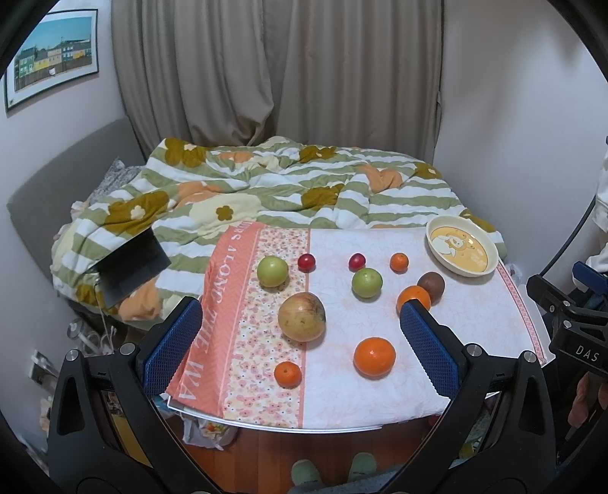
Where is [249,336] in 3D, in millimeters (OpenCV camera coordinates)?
(-83, 161, 333)

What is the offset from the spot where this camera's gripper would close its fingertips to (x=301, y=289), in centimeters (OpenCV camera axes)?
(-0.2, 6.5, 27.2)

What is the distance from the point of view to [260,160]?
3.855ft

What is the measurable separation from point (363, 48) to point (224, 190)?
45.49 inches

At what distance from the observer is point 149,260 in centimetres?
69.0

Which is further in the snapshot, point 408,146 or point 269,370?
point 408,146

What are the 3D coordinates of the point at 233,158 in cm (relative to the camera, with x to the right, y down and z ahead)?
(-35.7, -38.4, 113.4)

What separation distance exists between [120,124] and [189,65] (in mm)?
615

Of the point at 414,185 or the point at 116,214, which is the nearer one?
the point at 116,214

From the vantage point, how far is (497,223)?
830mm

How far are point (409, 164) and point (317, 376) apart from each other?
123.1cm

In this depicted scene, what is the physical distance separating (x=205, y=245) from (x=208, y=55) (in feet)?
3.680

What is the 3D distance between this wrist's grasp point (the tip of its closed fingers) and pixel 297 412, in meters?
0.230

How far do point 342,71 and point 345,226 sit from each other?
3.518 ft

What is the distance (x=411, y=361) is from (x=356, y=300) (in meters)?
0.144

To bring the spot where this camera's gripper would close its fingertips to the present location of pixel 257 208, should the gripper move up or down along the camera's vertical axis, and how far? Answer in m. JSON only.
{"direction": "up", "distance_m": 0.127}

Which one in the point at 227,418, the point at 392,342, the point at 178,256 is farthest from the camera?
the point at 178,256

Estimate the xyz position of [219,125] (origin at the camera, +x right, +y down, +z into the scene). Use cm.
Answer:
(-52.0, -67.2, 129.4)

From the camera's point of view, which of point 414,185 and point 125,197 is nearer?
point 125,197

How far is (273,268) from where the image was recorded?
0.383 m

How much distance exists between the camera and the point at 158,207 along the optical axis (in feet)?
2.910

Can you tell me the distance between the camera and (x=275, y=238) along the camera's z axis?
505 millimetres

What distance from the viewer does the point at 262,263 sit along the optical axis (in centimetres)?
39.0

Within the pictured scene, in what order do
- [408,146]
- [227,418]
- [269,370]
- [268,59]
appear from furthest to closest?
[408,146] → [268,59] → [269,370] → [227,418]

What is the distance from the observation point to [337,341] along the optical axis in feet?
1.072

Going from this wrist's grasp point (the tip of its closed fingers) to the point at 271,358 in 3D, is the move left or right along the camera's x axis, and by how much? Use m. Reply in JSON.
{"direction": "left", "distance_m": 0.046}

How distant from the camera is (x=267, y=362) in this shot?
0.300m
